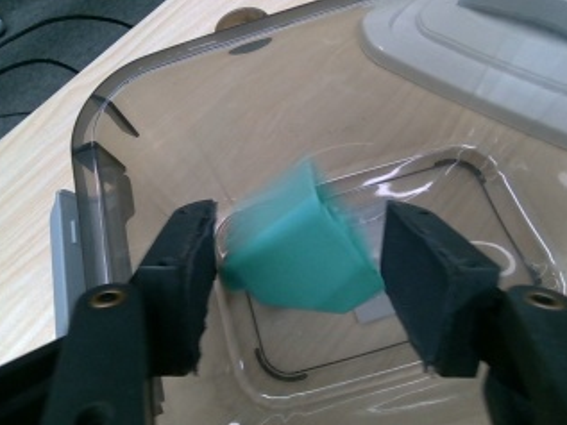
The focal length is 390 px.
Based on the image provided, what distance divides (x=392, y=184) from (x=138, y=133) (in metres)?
0.167

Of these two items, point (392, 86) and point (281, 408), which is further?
point (392, 86)

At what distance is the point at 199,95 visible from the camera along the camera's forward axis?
0.172m

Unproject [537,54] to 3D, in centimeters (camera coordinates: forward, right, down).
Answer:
(28.4, 18.1, -11.3)

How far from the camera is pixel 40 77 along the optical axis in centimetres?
115.8

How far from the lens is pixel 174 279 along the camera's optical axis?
0.228ft

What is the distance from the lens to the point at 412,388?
219 mm

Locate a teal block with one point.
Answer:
[299,261]

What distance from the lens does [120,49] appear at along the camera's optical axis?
334 millimetres

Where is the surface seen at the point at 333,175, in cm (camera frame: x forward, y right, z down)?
(26.9, 3.4, -2.5)

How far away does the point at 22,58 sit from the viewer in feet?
3.906

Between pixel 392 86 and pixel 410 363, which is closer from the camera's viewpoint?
pixel 410 363

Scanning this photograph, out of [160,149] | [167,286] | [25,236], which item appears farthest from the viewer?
[25,236]

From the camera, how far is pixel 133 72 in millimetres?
151

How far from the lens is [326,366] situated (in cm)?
22.5

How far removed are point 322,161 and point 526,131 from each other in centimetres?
13.9

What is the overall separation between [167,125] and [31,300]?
0.563 feet

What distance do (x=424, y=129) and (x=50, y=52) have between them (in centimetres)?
131.8
